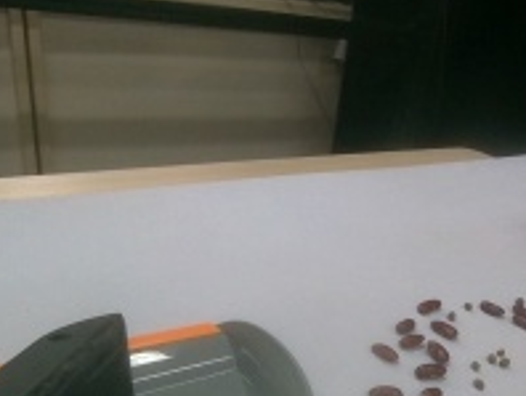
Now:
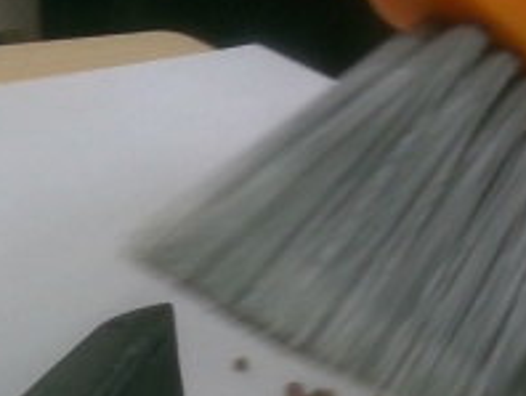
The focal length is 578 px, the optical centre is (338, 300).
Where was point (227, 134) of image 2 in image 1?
out of view
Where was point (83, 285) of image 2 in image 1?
[470, 254]
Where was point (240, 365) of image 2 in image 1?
out of view
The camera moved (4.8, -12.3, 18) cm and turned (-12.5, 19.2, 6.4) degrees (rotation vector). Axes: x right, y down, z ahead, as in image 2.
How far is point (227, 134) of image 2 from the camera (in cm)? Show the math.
In image 1: out of view, so can't triangulate
Depth ≈ 37.1 cm
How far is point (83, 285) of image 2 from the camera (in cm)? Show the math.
In image 1: (470, 254)
Lens distortion: small
Corrected for the turn = (470, 254) rotated by (12.5, -19.2, -6.4) degrees = (261, 120)
Disparity in x = 261 - 83 = 178 px
Pixels from centre = 261 - 338 = -77 px
Depth = (focal length × move right - pixels from centre × move ahead) / disparity = (578 × 4.8 - (-77) × 18) / 178 = (2774.4 - (-1386)) / 178 = 4160.4 / 178 = 23.4 cm
